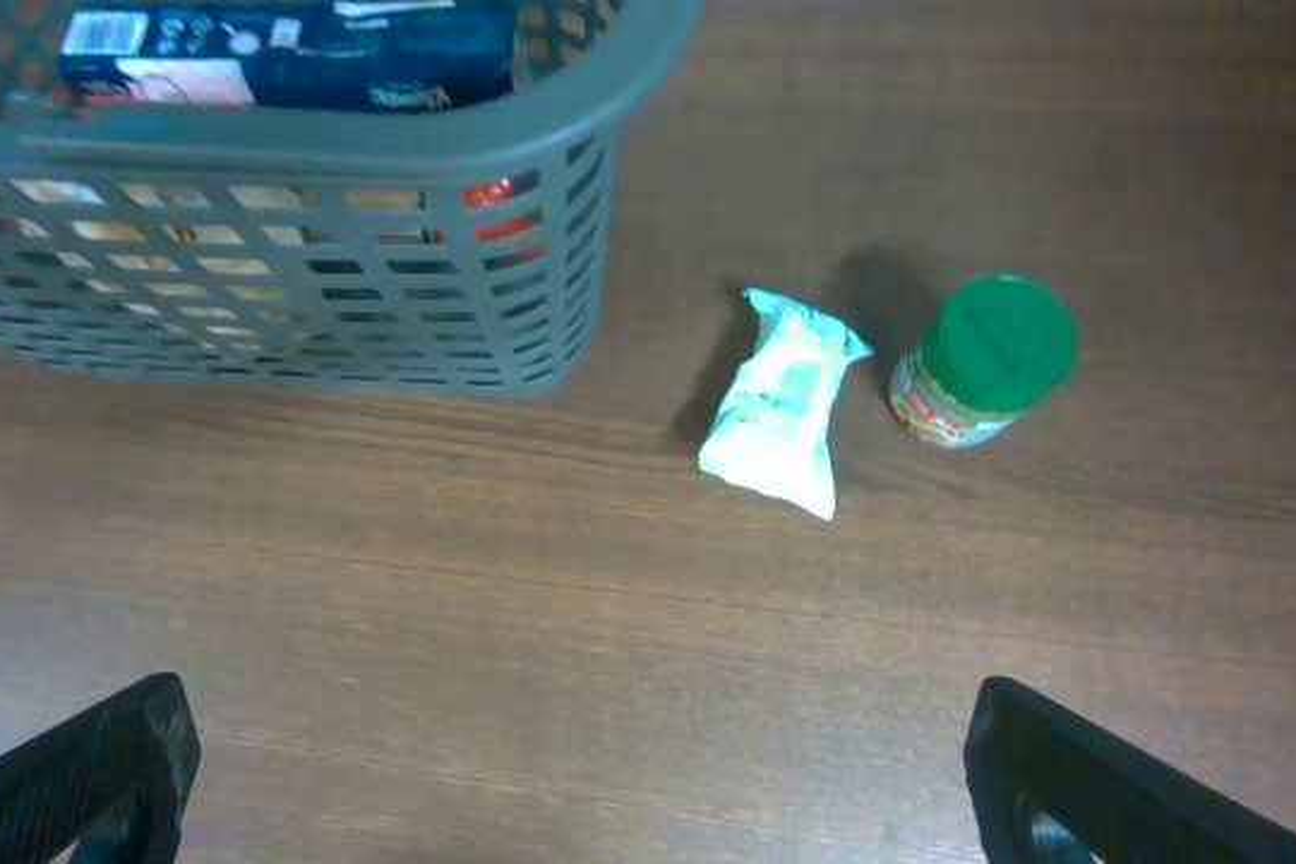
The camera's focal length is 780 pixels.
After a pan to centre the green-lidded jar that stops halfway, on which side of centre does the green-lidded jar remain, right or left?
right
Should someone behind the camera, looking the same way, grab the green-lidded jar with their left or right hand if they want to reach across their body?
left
